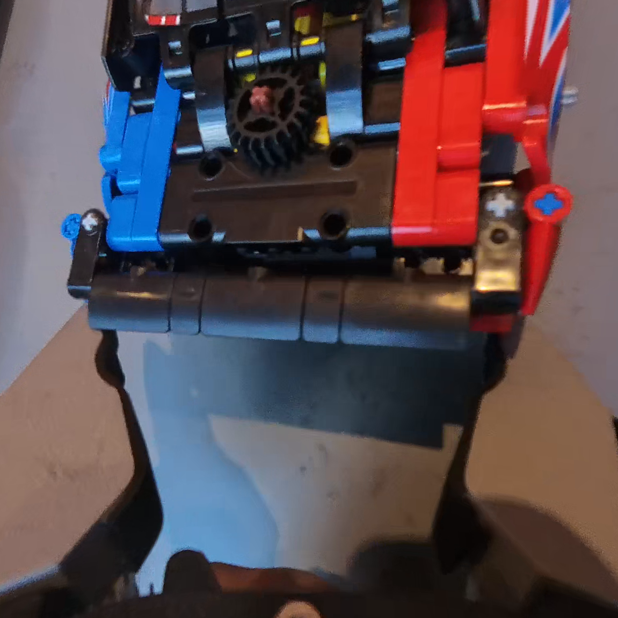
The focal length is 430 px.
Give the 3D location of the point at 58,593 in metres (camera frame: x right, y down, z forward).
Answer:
(-0.034, 0.039, 0.056)

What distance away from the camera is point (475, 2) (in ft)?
0.289

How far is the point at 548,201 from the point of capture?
0.085 metres

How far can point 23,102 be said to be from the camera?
0.217m

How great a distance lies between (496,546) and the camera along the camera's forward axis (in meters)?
0.063

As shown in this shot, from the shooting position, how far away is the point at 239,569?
0.466 ft

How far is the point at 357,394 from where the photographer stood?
150 millimetres

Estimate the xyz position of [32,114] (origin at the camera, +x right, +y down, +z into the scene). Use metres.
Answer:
(-0.135, -0.094, 0.214)

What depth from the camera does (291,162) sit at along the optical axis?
96mm

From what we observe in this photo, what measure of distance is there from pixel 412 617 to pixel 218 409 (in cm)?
11.9

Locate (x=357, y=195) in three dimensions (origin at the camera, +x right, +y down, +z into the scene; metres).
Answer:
(0.010, -0.023, 0.090)

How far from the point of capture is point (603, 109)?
6.16 inches

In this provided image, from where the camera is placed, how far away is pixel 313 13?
0.094 metres
